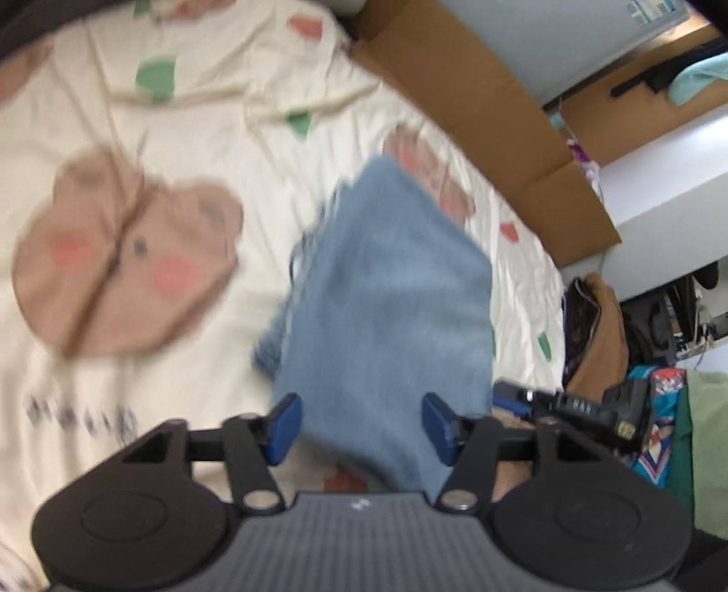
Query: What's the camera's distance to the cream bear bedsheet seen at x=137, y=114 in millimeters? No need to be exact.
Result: ~228 millimeters
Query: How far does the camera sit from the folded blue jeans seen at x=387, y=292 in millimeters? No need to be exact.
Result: ~266 millimeters
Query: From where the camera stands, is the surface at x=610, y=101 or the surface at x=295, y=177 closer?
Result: the surface at x=295, y=177
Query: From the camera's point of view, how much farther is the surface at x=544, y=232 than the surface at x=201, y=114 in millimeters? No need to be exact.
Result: ~411 millimeters
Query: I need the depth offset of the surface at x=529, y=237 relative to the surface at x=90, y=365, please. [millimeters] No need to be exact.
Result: ~479 millimeters
